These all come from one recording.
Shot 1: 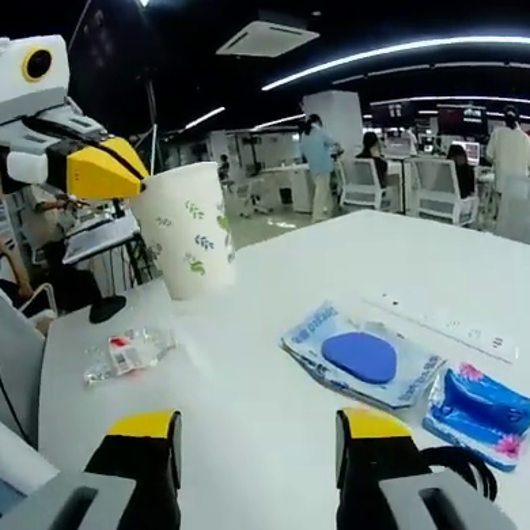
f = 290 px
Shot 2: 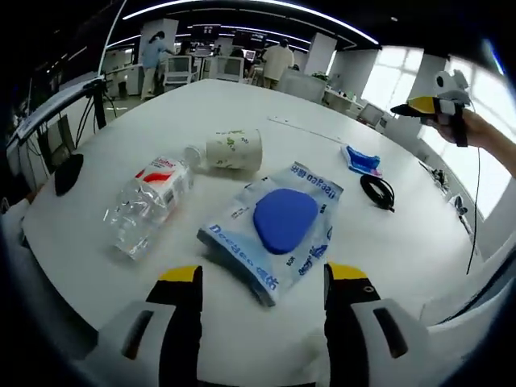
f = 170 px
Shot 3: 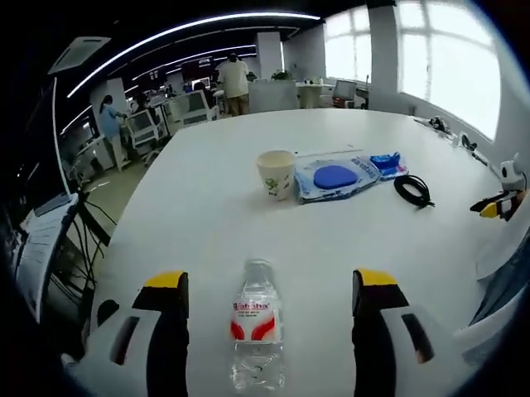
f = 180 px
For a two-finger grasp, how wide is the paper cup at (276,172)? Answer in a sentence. To fit around the paper cup at (276,172), the fingers should spread 5.9 centimeters.
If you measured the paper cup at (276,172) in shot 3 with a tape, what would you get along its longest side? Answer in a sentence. In the real world, the longest dimension of the paper cup at (276,172) in shot 3 is about 9.0 centimeters.
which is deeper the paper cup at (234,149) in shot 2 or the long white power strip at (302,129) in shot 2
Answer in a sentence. In terms of distance to the camera, between the paper cup at (234,149) in shot 2 and the long white power strip at (302,129) in shot 2 the larger belongs to the long white power strip.
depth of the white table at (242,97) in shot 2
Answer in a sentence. The estimated depth of the white table at (242,97) in shot 2 from the camera is 63.3 centimeters.
